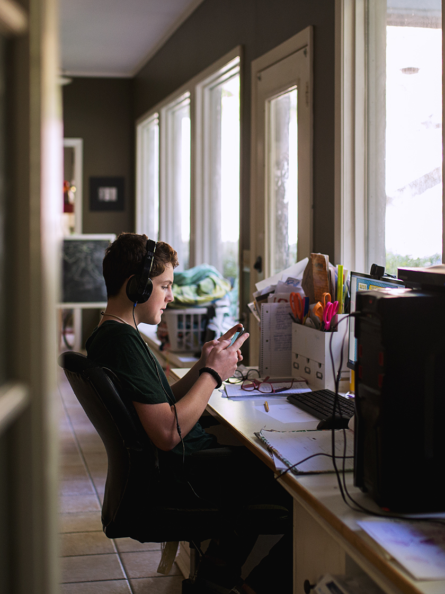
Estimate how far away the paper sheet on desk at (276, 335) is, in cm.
278.3
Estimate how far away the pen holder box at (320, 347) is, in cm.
257.0
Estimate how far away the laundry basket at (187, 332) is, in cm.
387.7
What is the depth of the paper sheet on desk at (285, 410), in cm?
228.7
